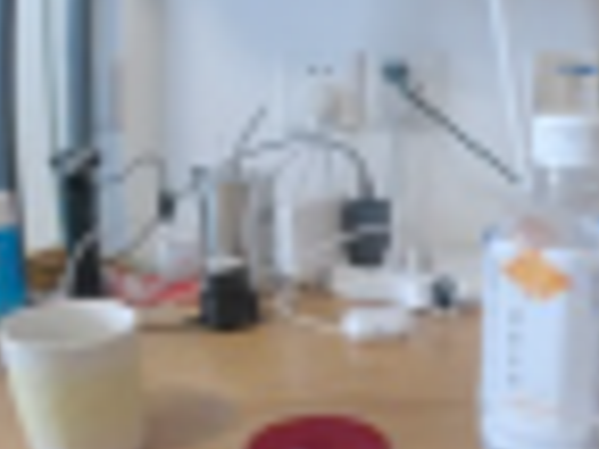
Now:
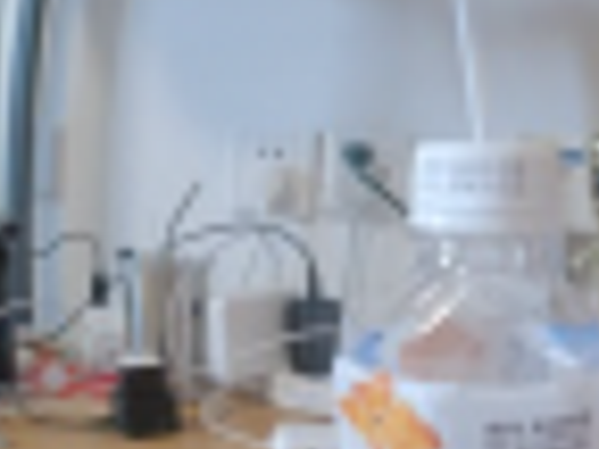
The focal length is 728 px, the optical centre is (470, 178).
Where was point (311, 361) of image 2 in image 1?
[366, 255]
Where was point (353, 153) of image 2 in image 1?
[392, 71]
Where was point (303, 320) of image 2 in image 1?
[357, 219]
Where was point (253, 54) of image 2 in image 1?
out of view
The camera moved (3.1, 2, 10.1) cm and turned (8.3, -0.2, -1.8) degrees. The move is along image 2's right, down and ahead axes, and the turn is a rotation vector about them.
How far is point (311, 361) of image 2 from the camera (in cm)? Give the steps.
Match in image 1: (366, 255)
Lens distortion: too large to triangulate
Depth ≈ 58.2 cm
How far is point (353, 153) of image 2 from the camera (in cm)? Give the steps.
Match in image 1: (392, 71)
Lens distortion: small
Without the rotation = (392, 71) rotated by (-8.3, 0.2, 1.8) degrees = (397, 175)
Disparity in x = 397 - 353 = 44 px
Pixels from centre = 397 - 470 = -73 px
Depth = (focal length * move right - pixels from centre * move ahead) / disparity = (728 * 3.1 - (-73) * 10.1) / 44 = (2256.8 - (-737.3)) / 44 = 2994.1 / 44 = 68.0 cm
